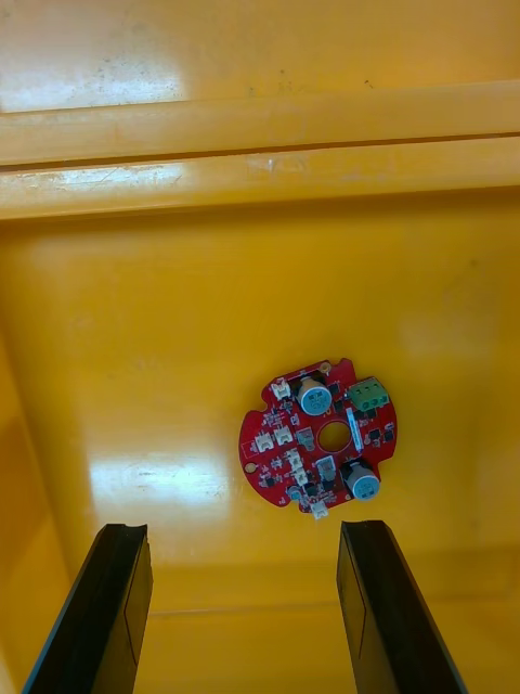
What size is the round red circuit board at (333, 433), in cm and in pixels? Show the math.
True size ≈ 9.0 cm
Opposite edges: (243, 468), (393, 410)
Apparent size = √((393 - 243)² + (468 - 410)²) = 161 px
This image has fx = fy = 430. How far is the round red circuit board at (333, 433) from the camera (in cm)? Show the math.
Depth = focal length · true size / apparent size = 430 · 9.0 / 161 = 24.0 cm
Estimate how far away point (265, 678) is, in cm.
26.5
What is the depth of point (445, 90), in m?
0.131
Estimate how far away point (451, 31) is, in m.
0.181
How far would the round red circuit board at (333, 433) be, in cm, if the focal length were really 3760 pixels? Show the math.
Depth = focal length · true size / apparent size = 3760 · 9.0 / 161 = 210.2 cm
